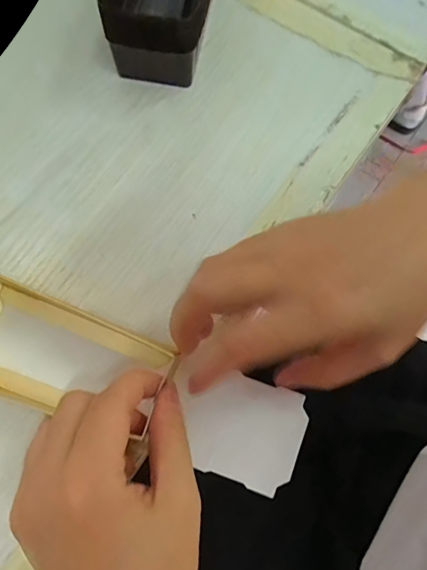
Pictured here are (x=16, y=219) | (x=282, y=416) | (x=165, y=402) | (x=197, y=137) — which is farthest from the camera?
(x=197, y=137)

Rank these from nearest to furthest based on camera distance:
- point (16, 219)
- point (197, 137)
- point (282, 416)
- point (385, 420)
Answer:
point (282, 416) < point (16, 219) < point (197, 137) < point (385, 420)

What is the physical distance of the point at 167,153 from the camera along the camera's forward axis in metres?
0.262

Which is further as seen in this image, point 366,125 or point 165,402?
point 366,125

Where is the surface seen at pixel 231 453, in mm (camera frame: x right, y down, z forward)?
(9, 87, 205)

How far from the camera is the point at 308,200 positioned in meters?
0.255

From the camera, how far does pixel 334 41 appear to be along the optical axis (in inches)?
11.59

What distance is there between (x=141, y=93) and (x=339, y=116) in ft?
0.409

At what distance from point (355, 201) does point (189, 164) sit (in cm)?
94.7

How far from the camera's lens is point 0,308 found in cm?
22.2

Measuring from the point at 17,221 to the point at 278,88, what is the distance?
0.590 ft

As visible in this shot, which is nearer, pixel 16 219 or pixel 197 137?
pixel 16 219

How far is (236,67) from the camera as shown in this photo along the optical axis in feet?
0.939

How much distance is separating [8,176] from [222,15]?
0.580 feet

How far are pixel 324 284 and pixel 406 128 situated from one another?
46.25 inches

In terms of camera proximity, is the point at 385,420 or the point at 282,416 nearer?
the point at 282,416

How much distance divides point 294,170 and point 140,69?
0.381 feet

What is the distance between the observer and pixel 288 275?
0.168m

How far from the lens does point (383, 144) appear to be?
46.03 inches

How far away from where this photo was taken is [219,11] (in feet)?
0.985

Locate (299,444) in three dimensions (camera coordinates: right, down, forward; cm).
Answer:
(4.3, 8.1, 20.4)

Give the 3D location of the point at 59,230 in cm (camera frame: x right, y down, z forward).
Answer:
(-9.0, -3.0, 24.3)

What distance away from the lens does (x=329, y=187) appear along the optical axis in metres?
0.258
